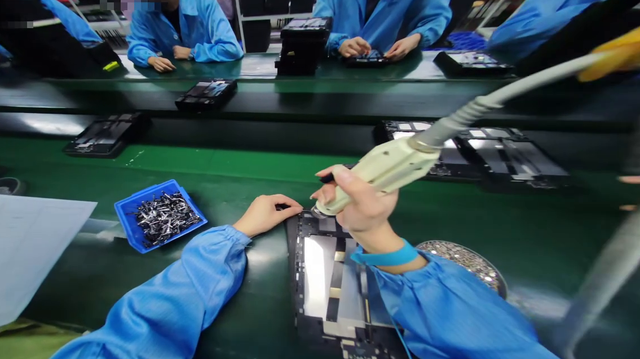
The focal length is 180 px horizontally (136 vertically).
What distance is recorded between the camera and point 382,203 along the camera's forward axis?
186mm

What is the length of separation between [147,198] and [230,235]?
21.7cm

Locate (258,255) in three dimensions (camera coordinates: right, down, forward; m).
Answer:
(-0.105, 0.181, 0.292)

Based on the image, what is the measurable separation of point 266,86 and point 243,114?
182 mm

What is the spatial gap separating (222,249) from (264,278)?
0.405 ft

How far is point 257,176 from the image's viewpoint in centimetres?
37.5

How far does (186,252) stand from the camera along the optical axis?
199mm

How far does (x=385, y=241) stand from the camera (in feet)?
0.699

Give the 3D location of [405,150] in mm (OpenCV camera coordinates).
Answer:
(54, -26, 151)

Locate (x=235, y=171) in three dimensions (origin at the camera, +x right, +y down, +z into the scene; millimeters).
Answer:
(-191, -28, 381)

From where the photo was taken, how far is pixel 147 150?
0.389 meters

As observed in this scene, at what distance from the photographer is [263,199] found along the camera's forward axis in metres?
0.284

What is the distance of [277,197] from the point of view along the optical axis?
30.3cm

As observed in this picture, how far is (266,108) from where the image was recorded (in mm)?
848

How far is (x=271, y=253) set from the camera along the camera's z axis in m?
0.298
